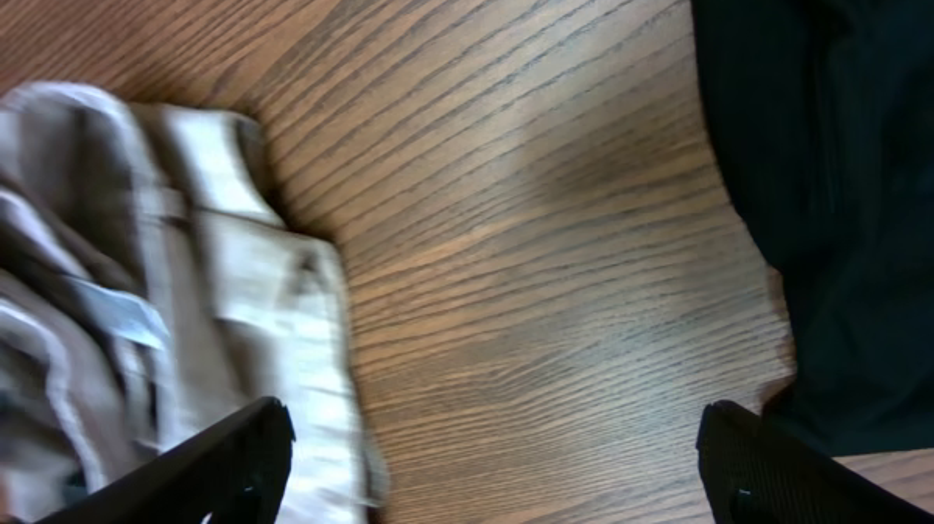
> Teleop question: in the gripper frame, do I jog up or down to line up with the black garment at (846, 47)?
up
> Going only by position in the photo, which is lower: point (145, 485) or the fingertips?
point (145, 485)
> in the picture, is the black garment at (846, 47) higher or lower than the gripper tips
higher
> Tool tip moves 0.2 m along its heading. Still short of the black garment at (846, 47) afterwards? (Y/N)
N
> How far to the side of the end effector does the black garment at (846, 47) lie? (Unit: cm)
10.7 cm right
